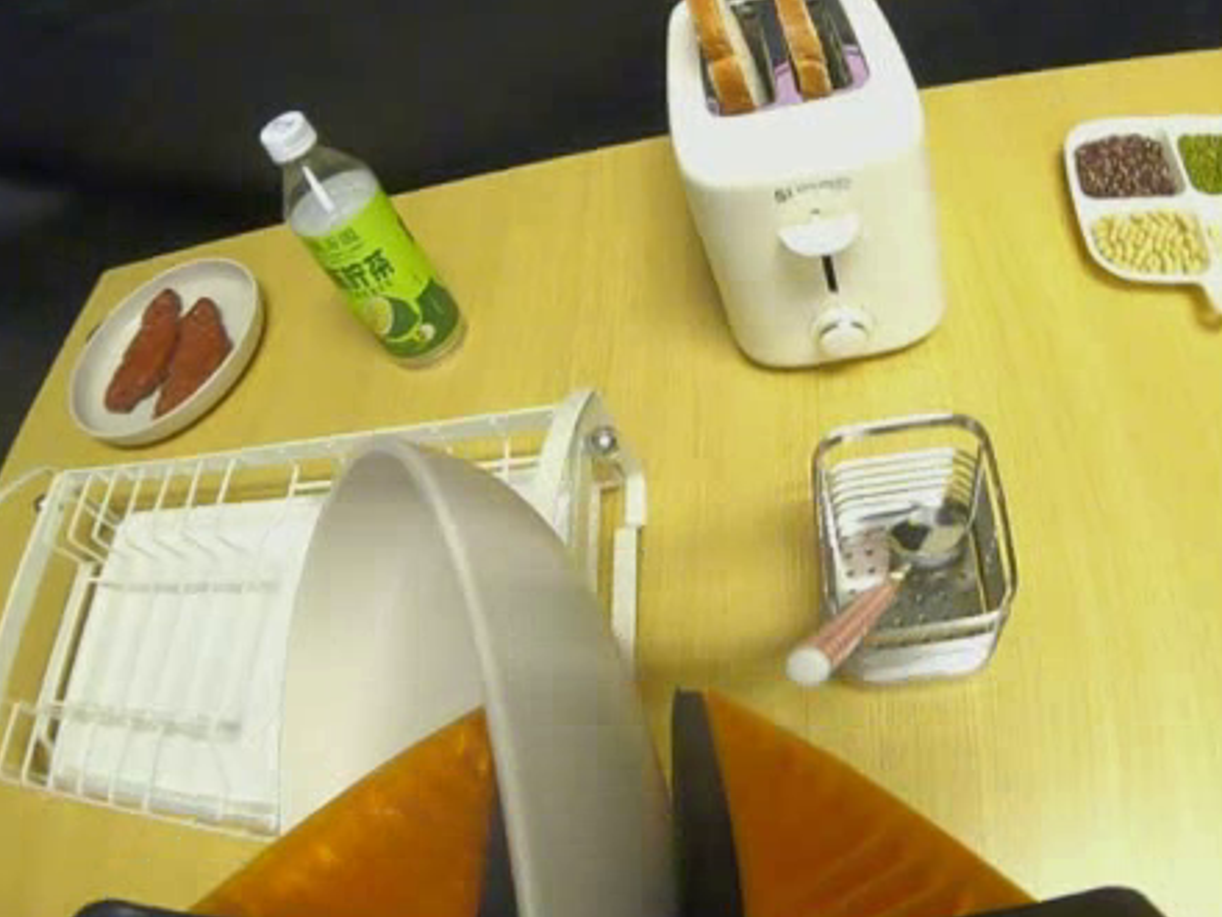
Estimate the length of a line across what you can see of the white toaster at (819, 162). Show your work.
Real size ≈ 11.3 cm
Edges: (688, 192), (927, 139)
Size in the image = sqrt((927 - 688)^2 + (192 - 139)^2) = 245 px
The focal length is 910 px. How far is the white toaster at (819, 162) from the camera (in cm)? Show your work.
Depth = focal length * real size / size in the image = 910 * 11.3 / 245 = 42.0 cm
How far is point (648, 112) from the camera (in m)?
0.753
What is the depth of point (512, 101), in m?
0.736
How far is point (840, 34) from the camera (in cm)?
45.7
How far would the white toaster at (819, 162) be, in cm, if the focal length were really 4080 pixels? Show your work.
Depth = focal length * real size / size in the image = 4080 * 11.3 / 245 = 188.2 cm
